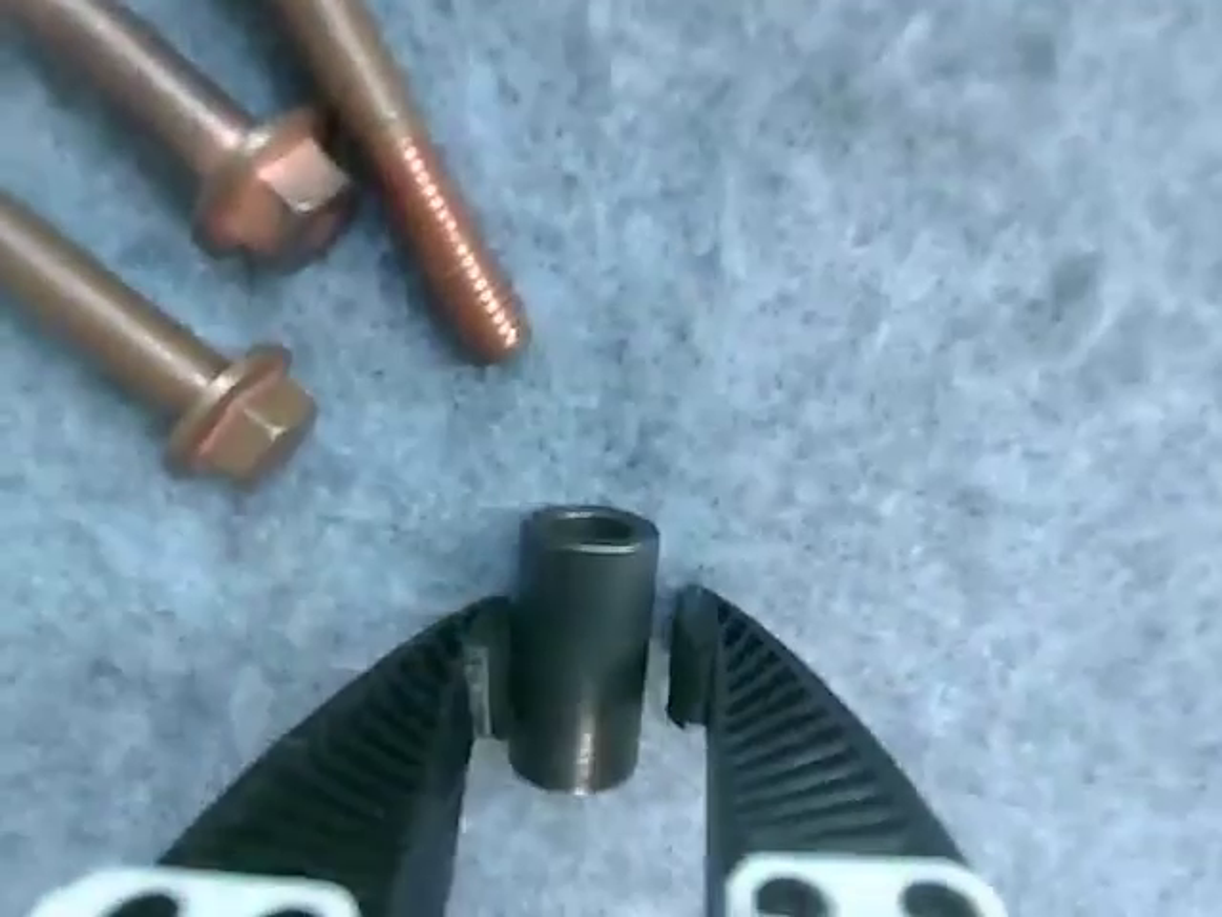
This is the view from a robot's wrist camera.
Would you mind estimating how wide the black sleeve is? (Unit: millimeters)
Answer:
18 mm
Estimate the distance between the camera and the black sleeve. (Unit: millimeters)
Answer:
103 mm
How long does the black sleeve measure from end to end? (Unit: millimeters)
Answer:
37 mm
